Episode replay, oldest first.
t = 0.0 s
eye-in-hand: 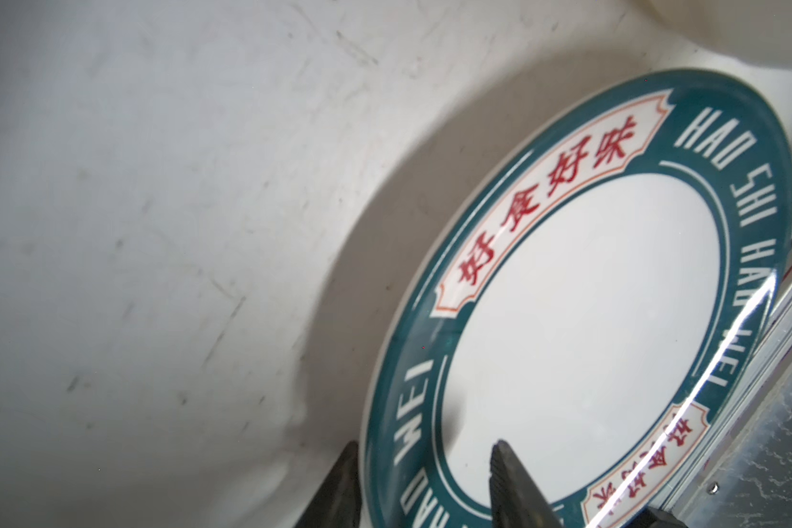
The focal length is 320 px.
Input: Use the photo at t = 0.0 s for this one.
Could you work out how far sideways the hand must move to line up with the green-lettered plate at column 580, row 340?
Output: Right: 5.6 centimetres.
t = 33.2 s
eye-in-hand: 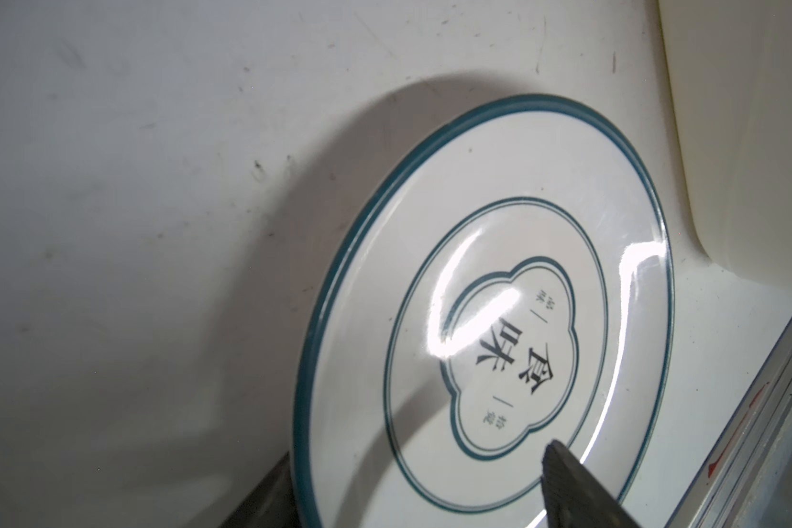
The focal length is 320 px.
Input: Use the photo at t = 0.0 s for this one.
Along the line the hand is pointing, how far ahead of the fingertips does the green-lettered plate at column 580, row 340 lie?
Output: 3.1 centimetres.
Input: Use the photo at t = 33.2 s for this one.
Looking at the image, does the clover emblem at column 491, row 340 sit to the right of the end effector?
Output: Yes.
